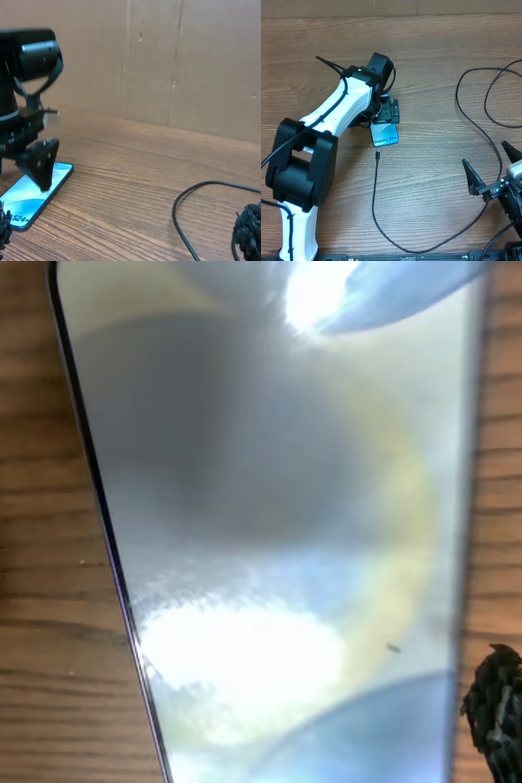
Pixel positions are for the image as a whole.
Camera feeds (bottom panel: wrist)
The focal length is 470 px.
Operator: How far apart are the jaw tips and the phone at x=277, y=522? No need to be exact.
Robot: roughly 4 cm
